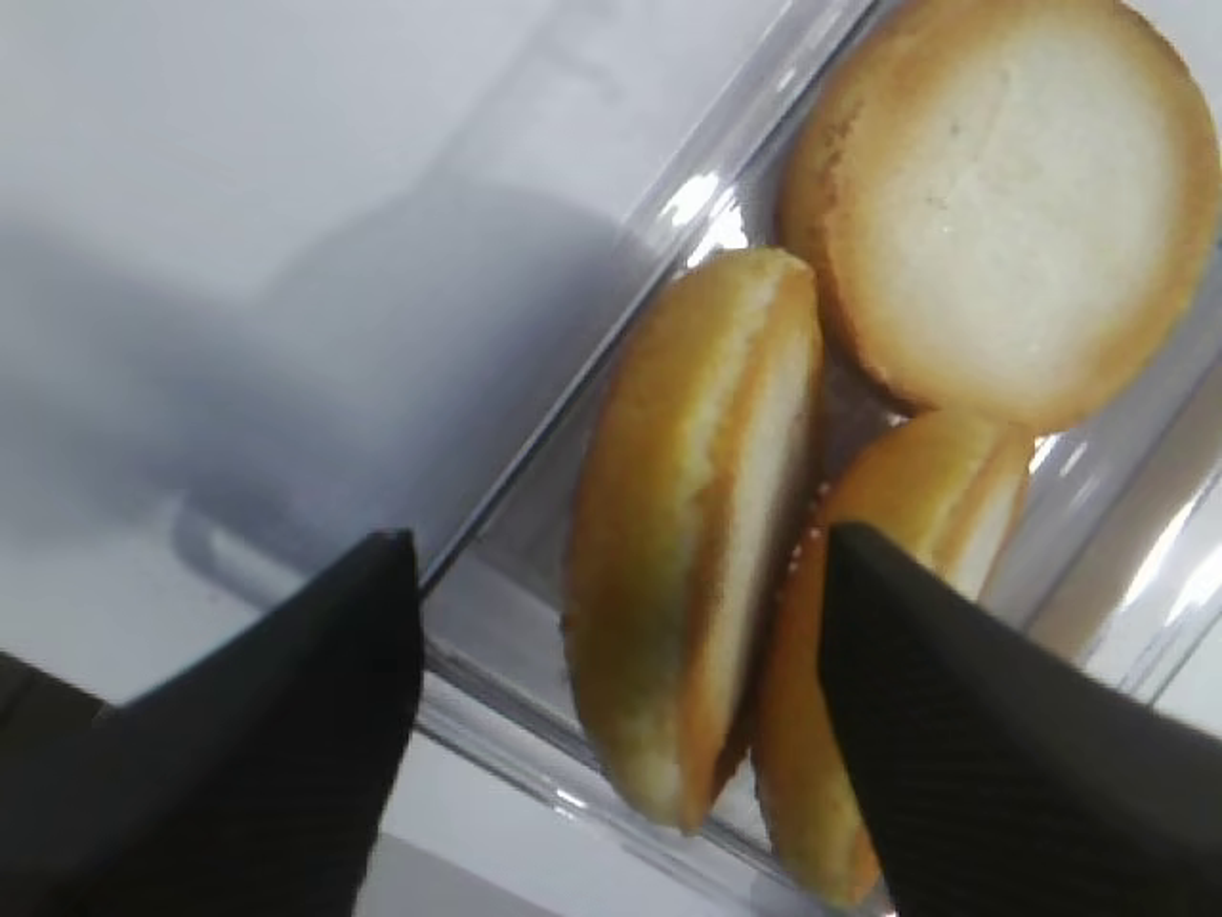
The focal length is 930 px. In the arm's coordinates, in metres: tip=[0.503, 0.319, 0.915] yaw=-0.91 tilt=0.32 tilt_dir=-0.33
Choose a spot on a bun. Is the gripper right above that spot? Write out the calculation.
Bun: at (694, 476)
Spot straight below the gripper: (611, 618)
Gap right in the image ≈ 0.011 m
Gap up in the image ≈ 0.019 m
Image right, in the arm's axes = (cos(yaw), sin(yaw)) = (cos(-0.91), sin(-0.91)) = (0.614, -0.790)
Image up, in the arm's axes = (-sin(yaw), cos(yaw)) = (0.790, 0.614)
Move = gap right * image right + gap up * image up = 0.011 * (0.614, -0.790) + 0.019 * (0.790, 0.614) = (0.022, 0.003) m
New position = tip + move = (0.503, 0.319) + (0.022, 0.003) = (0.525, 0.322) m
Distance to move = sqrt(0.022^2 + 0.003^2) = 0.022 m
Lined up (within 0.02 m)? 0.022 >= 0.02, so no
